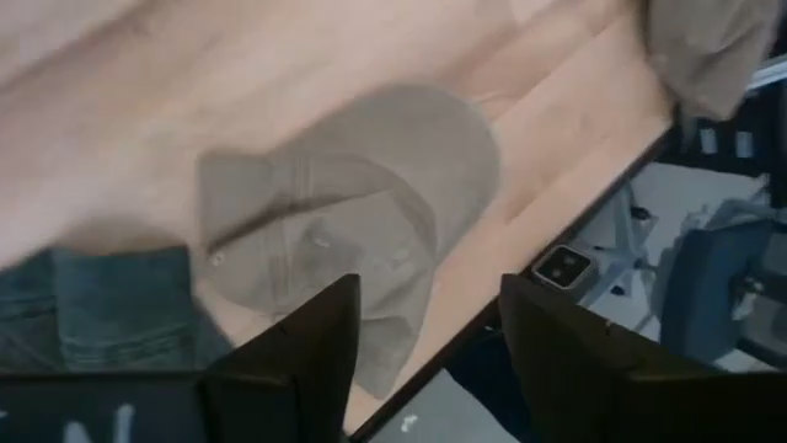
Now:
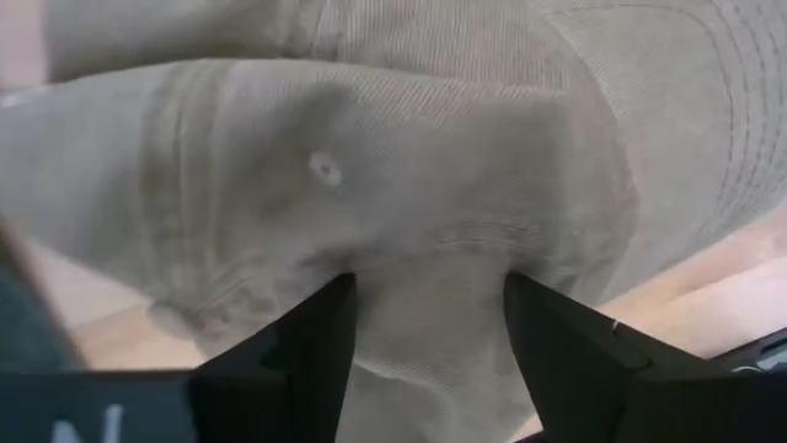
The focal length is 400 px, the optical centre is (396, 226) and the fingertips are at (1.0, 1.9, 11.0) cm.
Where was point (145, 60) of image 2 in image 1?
[251, 226]
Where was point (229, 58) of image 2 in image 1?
[279, 218]
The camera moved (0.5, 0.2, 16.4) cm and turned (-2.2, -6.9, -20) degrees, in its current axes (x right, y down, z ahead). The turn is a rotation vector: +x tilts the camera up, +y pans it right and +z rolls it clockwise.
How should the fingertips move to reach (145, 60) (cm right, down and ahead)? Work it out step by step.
Match in image 1: (251, 226)
Lens distortion: small
Corrected for the turn = (251, 226) rotated by (2.2, 6.9, 20) degrees = (313, 171)
Shift in x = 313 − 145 = 168 px
Pixels from centre = 313 − 396 = -83 px
Depth = (focal length × move right − pixels from centre × move ahead) / shift = (400 × 0.5 − (-83) × 16.4) / 168 = (200 − (-1361.2)) / 168 = 1561.2 / 168 = 9.3 cm
Right of the camera = (x − centre x) × depth / focal length = (145 − 396) × 9.3 / 400 = -5.8 cm
Down from the camera = (y − centre y) × depth / focal length = (60 − 226) × 9.3 / 400 = -3.9 cm
From the fingertips = (right, down, depth) − fingertips = (-5.8, -3.9, 9.3) − (1.0, 1.9, 11.0) = (-6.8, -5.8, -1.7) cm
Is that point where the fingertips would close? no
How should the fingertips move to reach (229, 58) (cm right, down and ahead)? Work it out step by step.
Match in image 1: (279, 218)
Lens distortion: small
Corrected for the turn = (279, 218) rotated by (2.2, 6.9, 20) degrees = (341, 173)
Shift in y = 173 − 58 = 115 px
Pixels from centre = 173 − 226 = -53 px
Depth = (focal length × move down − pixels from centre × move ahead) / shift = (400 × 0.2 − (-53) × 16.4) / 115 = (80 − (-869.2)) / 115 = 949.2 / 115 = 8.3 cm
Right of the camera = (x − centre x) × depth / focal length = (229 − 396) × 8.3 / 400 = -3.5 cm
Down from the camera = (y − centre y) × depth / focal length = (58 − 226) × 8.3 / 400 = -3.5 cm
From the fingertips = (right, down, depth) − fingertips = (-3.5, -3.5, 8.3) − (1.0, 1.9, 11.0) = (-4.5, -5.4, -2.7) cm
Is that point where the fingertips would close? no
